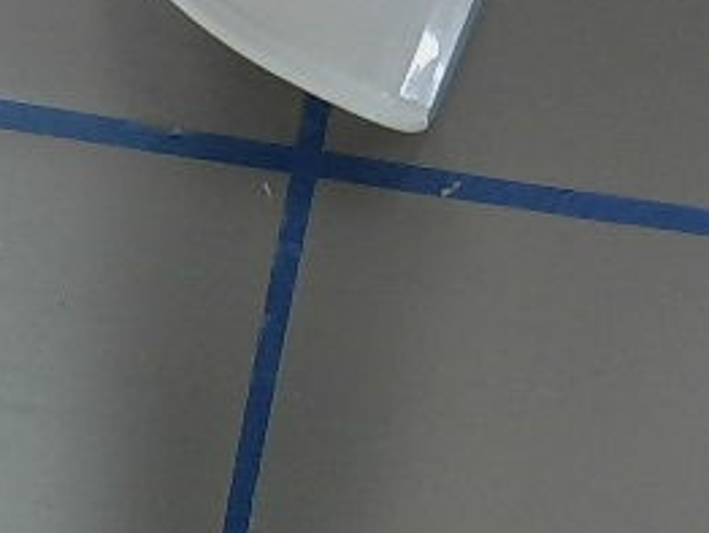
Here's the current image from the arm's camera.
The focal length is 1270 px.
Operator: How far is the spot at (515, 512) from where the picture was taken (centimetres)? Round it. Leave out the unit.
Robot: 50
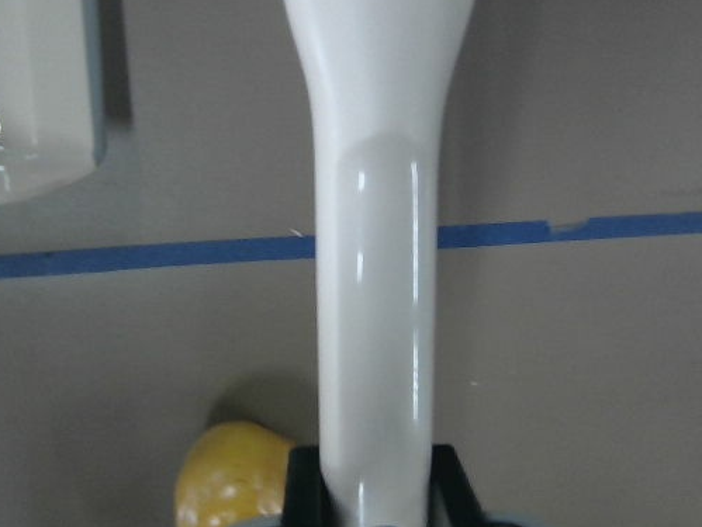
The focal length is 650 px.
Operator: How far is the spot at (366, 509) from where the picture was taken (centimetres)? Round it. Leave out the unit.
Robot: 13
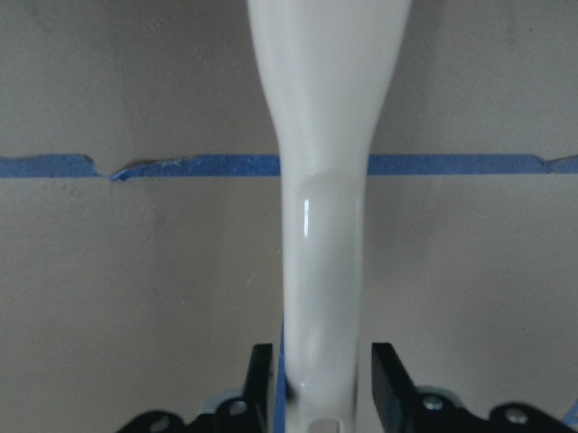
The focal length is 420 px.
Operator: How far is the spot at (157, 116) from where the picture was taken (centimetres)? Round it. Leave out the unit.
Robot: 15
